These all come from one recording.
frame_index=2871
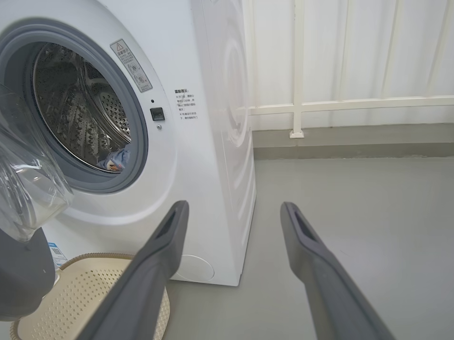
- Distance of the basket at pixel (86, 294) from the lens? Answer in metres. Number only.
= 0.570
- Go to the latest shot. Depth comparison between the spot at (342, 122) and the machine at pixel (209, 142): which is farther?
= spot at (342, 122)
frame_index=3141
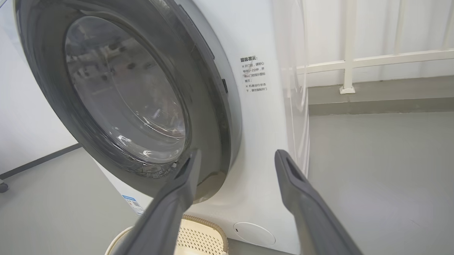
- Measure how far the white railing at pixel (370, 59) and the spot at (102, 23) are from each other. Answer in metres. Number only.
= 0.985
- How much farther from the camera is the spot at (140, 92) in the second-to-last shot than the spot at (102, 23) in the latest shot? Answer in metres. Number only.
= 0.105
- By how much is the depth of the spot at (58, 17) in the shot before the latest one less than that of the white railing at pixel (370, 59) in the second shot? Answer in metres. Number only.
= 0.459
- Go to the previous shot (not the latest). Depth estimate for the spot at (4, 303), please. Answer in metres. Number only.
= 0.214
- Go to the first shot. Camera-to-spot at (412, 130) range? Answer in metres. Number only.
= 1.023
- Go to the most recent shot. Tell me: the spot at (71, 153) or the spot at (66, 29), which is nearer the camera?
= spot at (66, 29)
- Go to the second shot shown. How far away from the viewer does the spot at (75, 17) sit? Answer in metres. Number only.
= 0.264
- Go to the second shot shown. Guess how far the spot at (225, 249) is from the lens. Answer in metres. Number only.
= 0.379
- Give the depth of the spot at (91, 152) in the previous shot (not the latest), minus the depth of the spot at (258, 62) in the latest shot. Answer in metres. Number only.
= 0.439
